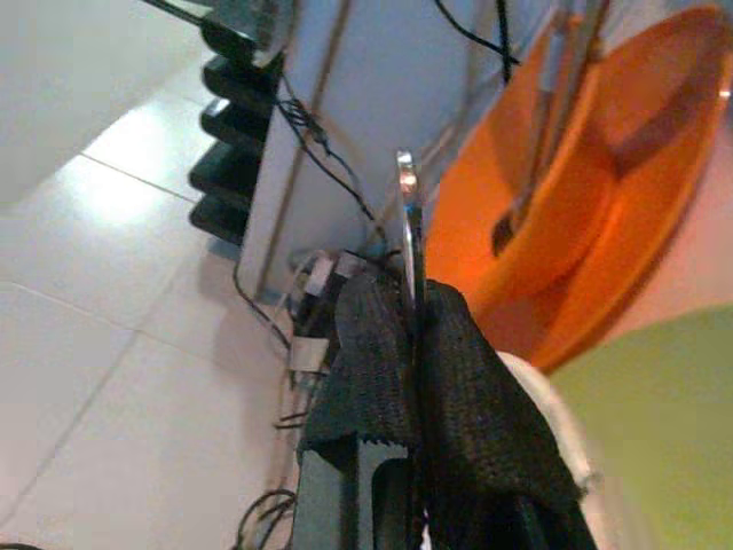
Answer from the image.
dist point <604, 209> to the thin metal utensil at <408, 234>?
Best guess: 19.2 cm.

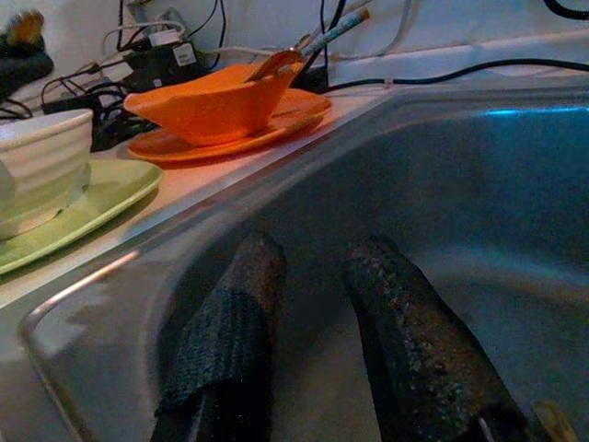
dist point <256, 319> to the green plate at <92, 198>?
Best guess: 28.1 cm.

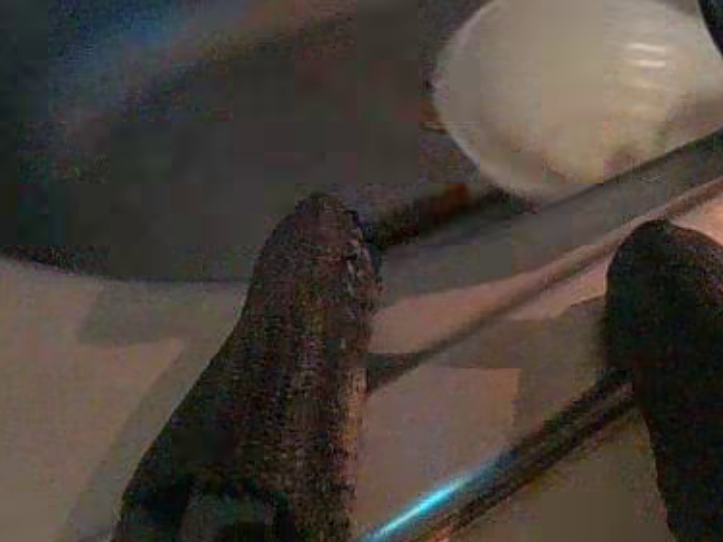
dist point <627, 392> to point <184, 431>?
Best guess: 5.7 cm.

